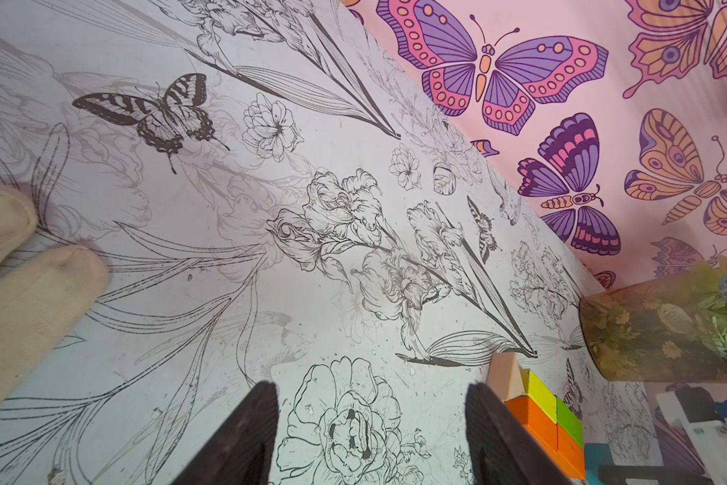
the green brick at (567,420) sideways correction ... 23.1 cm right
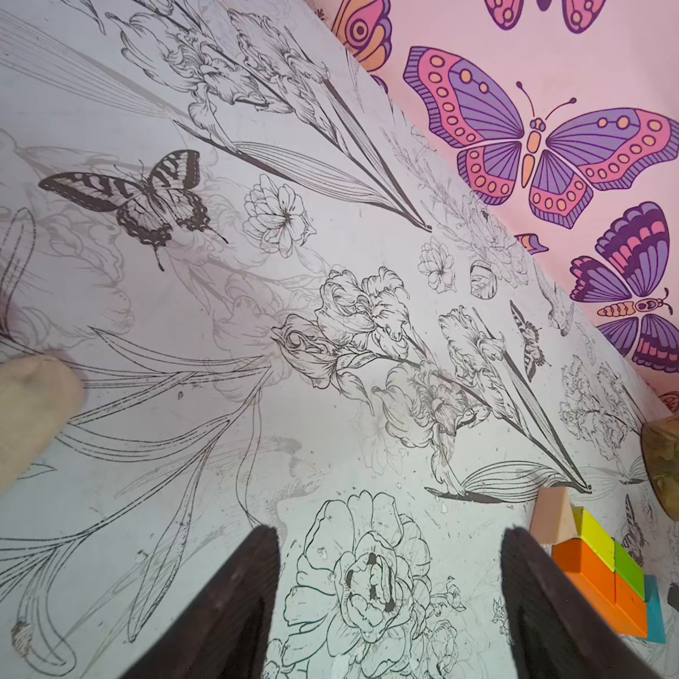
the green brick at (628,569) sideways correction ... 23.6 cm right
